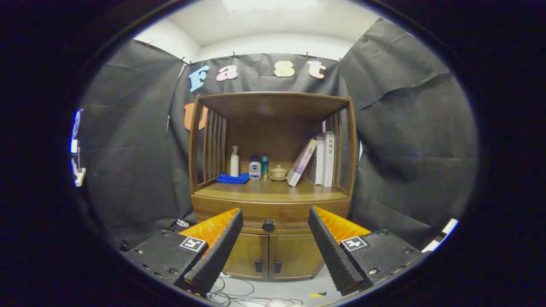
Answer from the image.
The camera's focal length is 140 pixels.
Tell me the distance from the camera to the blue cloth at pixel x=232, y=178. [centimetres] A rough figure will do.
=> 60
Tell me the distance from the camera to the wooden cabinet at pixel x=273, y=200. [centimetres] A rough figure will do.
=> 40
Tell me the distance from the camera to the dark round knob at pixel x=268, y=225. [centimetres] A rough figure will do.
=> 34
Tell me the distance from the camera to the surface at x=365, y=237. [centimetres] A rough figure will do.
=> 6
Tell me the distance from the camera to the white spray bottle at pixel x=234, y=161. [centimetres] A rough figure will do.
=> 69
